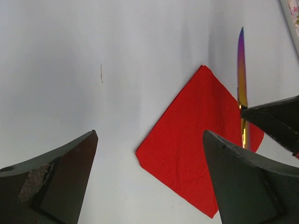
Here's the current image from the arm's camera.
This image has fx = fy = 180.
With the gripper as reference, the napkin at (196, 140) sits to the right.
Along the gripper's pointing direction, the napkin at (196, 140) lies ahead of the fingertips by eighty-one millimetres.
